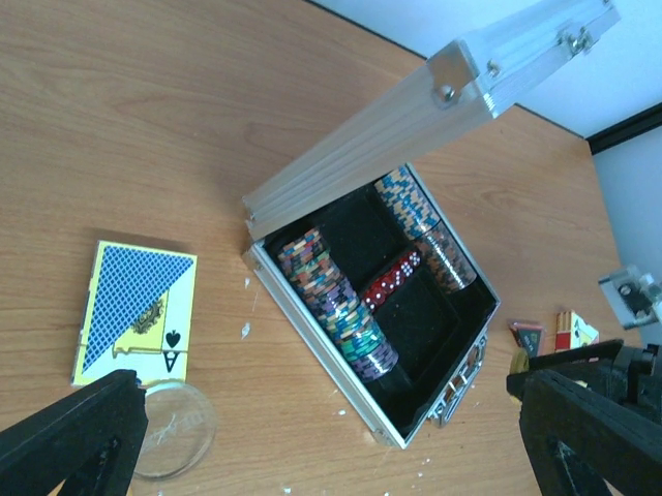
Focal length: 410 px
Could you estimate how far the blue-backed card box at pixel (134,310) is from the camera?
26.3 centimetres
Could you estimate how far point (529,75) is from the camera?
16.5 centimetres
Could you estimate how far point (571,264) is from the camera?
61.1 centimetres
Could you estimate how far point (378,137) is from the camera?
18.1 centimetres
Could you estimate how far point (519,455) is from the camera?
43.8 centimetres
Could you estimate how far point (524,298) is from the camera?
52.5 centimetres
